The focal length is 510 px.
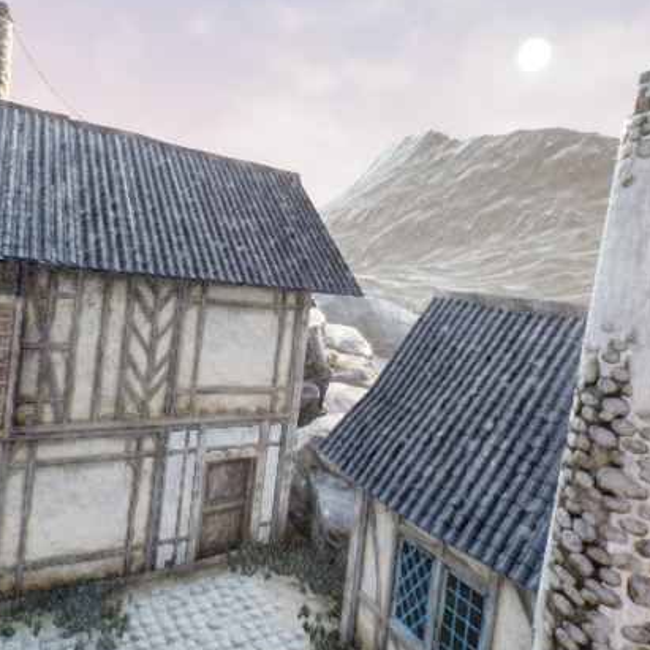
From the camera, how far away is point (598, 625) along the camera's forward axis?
4257mm

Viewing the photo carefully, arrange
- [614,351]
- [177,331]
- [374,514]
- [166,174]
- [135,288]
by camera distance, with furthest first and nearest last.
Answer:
[166,174], [177,331], [135,288], [374,514], [614,351]

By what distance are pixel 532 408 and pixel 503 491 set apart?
123 centimetres

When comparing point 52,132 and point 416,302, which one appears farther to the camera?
point 416,302

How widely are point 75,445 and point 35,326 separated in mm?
2207

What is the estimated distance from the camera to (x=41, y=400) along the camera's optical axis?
842 centimetres

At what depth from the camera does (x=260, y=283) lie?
32.1 ft

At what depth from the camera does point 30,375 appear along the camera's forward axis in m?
8.29

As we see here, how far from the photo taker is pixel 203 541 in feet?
34.8

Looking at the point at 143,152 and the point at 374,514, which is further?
the point at 143,152

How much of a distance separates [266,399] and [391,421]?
3.36 meters

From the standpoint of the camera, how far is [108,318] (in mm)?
8841

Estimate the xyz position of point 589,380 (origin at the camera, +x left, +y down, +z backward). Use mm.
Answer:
(-2234, 451, -4453)

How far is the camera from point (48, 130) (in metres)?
9.89

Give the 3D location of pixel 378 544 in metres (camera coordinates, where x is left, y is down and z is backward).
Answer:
(-0.82, 3.41, -8.27)

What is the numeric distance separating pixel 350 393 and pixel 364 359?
17.5 ft

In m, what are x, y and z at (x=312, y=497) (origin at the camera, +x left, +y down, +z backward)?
(0.33, 4.05, -12.38)

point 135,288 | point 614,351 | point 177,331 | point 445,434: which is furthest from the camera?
point 177,331

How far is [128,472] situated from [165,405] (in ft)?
4.40

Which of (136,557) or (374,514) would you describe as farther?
(136,557)

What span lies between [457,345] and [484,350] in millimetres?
544

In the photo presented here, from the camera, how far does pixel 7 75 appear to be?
12336 millimetres

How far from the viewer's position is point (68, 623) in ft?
28.0
